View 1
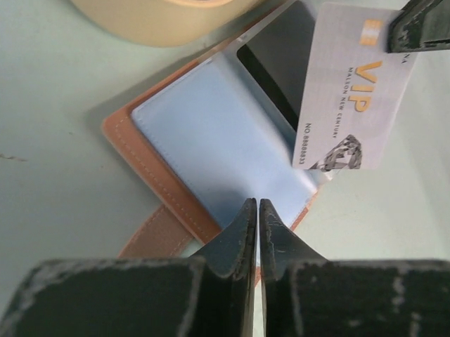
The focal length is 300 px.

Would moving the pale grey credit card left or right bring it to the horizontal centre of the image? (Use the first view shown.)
left
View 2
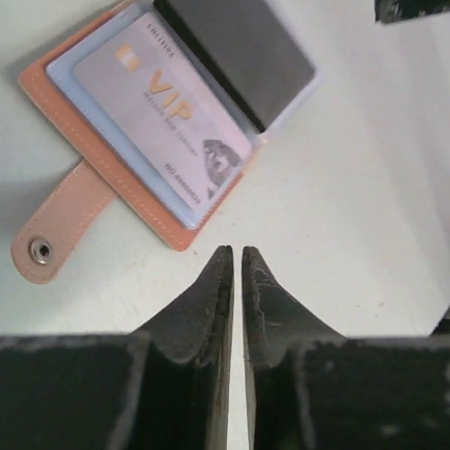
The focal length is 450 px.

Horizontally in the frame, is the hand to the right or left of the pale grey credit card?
right
